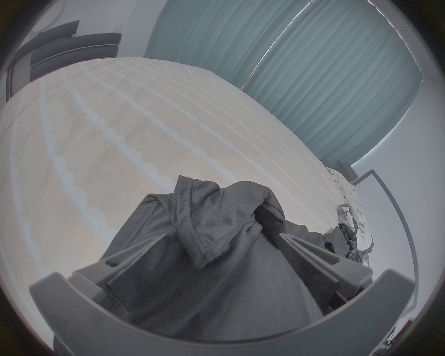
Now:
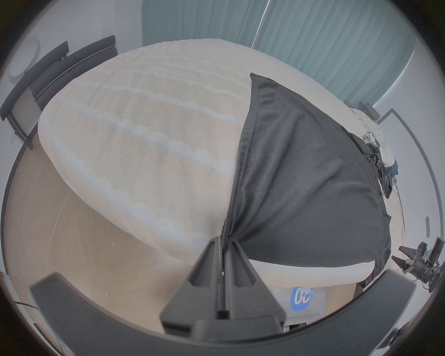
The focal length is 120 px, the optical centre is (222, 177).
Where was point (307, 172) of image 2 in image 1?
out of view
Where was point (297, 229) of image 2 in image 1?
out of view
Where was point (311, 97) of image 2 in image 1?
[279, 167]
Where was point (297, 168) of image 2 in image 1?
out of view
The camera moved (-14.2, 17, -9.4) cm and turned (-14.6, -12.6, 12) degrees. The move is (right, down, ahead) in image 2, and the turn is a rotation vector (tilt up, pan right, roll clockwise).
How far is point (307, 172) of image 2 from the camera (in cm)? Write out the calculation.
In image 1: out of view, so can't triangulate
Estimated depth ≈ 14.3 cm
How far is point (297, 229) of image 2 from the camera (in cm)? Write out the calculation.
In image 1: out of view, so can't triangulate
Estimated depth ≈ 11.6 cm
